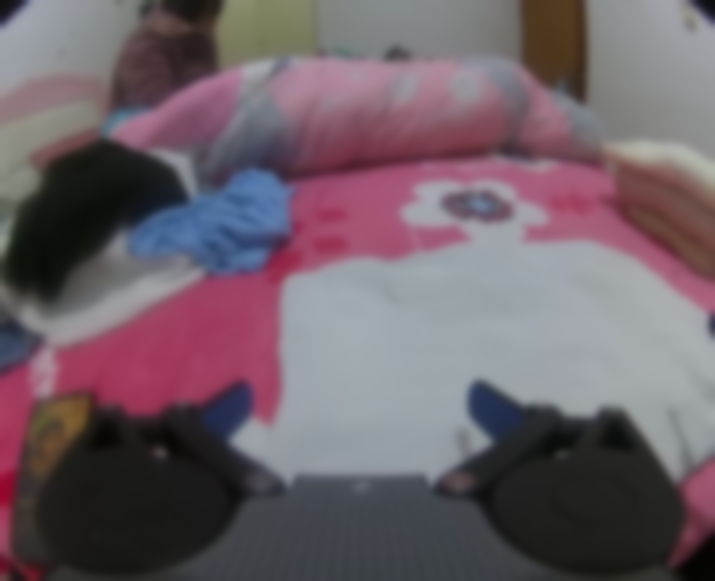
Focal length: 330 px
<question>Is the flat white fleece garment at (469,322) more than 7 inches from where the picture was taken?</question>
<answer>Yes.</answer>
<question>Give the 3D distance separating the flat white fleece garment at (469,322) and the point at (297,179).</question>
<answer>20 inches.</answer>
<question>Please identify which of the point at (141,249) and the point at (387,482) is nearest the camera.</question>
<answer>The point at (387,482).</answer>
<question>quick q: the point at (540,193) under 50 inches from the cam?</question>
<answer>Yes.</answer>
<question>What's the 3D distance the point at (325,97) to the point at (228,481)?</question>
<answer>25 inches.</answer>
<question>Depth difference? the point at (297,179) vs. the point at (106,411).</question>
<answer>21 inches.</answer>
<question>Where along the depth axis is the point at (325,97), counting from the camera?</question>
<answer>21 inches.</answer>
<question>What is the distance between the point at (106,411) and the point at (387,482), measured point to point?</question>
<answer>3 inches.</answer>
